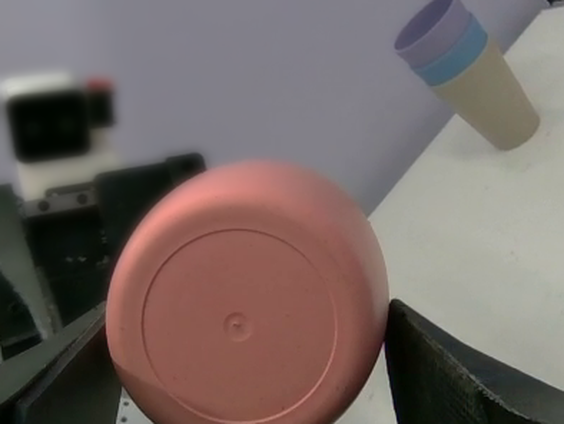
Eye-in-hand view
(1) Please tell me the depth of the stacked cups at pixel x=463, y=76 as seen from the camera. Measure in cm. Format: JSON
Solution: {"result_cm": 62.9}
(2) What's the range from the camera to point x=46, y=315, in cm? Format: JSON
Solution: {"result_cm": 22.4}
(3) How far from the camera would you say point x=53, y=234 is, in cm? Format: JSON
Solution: {"result_cm": 28.5}
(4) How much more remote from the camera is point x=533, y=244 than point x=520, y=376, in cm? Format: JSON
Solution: {"result_cm": 46.9}
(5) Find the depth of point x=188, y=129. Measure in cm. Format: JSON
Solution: {"result_cm": 77.6}
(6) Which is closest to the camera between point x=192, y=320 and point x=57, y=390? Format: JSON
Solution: {"result": "point x=57, y=390"}
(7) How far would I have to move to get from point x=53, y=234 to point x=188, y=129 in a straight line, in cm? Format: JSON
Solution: {"result_cm": 50.7}
